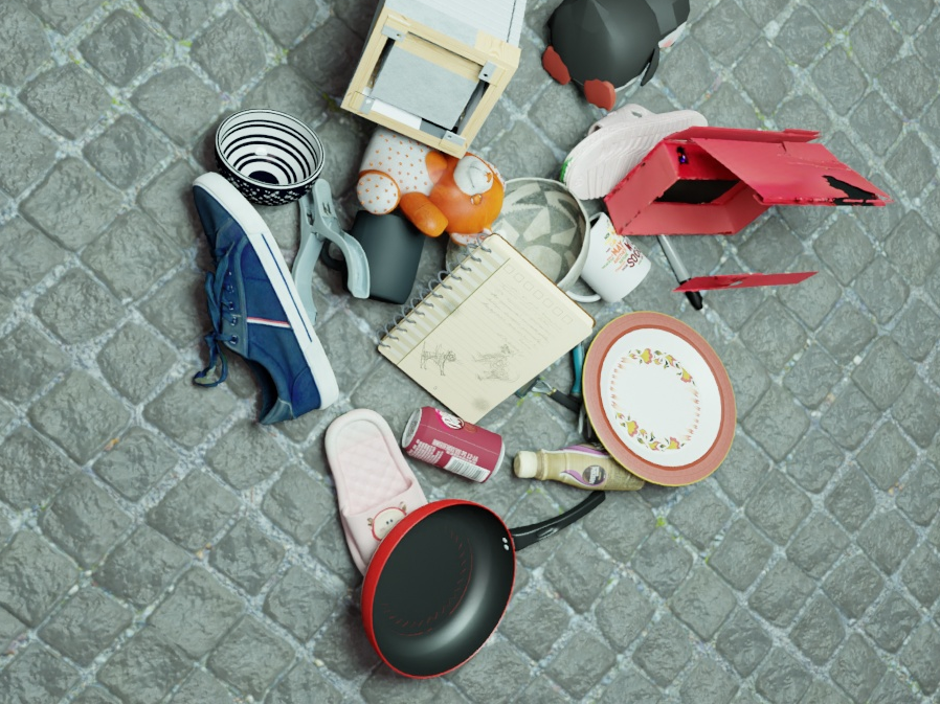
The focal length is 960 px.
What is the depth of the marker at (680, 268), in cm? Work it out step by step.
Edge pixels: (658, 235), (702, 309)
Real span across the view ≈ 11.4 cm
Span in pixels = √((702 − 658)² + (309 − 235)²) = 86 px
Distance = focal length × real span ÷ span in pixels = 960 × 11.4 ÷ 86 = 127.3 cm
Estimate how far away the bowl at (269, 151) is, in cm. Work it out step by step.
Edge pixels: (215, 155), (324, 155)
Real span across the view ≈ 12.4 cm
Span in pixels = 324 − 215 = 109 px
Distance = focal length × real span ÷ span in pixels = 960 × 12.4 ÷ 109 = 109.2 cm
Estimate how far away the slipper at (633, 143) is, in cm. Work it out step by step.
Edge pixels: (573, 195), (696, 110)
Real span across the view ≈ 18.7 cm
Span in pixels = √((696 − 573)² + (195 − 110)²) = 150 px
Distance = focal length × real span ÷ span in pixels = 960 × 18.7 ÷ 150 = 119.7 cm
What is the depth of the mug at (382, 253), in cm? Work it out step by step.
Edge pixels: (323, 244), (401, 304)
Real span across the view ≈ 11.5 cm
Span in pixels = √((401 − 323)² + (304 − 244)²) = 98 px
Distance = focal length × real span ÷ span in pixels = 960 × 11.5 ÷ 98 = 112.7 cm
